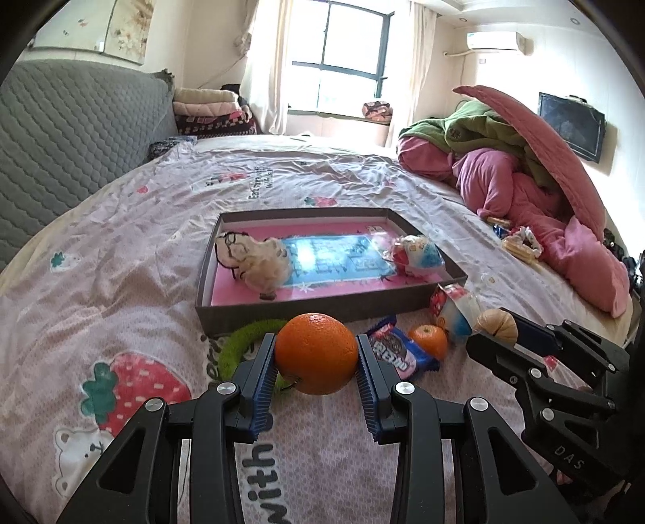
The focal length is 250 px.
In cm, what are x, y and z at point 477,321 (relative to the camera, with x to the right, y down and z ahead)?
(9.7, 2.7, 12.8)

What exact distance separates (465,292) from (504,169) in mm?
613

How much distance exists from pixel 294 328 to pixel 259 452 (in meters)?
0.11

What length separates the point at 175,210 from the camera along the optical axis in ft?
1.36

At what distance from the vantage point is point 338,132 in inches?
103.43

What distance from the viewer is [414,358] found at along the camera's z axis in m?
0.18

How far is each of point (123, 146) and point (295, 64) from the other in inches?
115.48

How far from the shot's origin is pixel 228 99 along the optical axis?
1423mm

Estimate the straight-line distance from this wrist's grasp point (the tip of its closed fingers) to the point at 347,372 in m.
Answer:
0.04

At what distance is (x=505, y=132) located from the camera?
0.56m

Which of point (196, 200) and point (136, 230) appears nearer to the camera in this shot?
point (136, 230)

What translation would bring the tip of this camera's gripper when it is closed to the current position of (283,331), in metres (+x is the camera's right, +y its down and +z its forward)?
(-0.015, -0.011, -0.026)

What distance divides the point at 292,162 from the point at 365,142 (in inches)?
98.29

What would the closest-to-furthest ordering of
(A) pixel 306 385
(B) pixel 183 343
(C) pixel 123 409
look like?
(A) pixel 306 385 < (C) pixel 123 409 < (B) pixel 183 343

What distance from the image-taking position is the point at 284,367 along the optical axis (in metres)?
0.10

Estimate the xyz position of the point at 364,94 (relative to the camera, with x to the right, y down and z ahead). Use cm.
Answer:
(66.1, -264.1, 285.8)

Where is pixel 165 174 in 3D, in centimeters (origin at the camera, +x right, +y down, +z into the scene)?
(-45.0, -30.0, 58.9)

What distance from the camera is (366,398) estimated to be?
3.26 inches

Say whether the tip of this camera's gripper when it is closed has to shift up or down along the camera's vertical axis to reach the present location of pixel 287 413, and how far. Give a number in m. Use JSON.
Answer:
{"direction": "down", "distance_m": 0.067}

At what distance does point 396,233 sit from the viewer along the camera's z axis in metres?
0.41

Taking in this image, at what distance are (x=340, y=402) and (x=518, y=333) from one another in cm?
14.1

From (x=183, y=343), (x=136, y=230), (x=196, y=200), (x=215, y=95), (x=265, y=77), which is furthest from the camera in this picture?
(x=265, y=77)

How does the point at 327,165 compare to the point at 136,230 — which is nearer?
the point at 136,230

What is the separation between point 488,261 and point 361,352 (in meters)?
0.42

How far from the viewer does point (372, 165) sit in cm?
87.0

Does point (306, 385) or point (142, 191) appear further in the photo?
point (142, 191)

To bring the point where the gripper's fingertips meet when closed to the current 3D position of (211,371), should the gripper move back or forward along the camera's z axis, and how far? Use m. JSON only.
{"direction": "forward", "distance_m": 0.042}
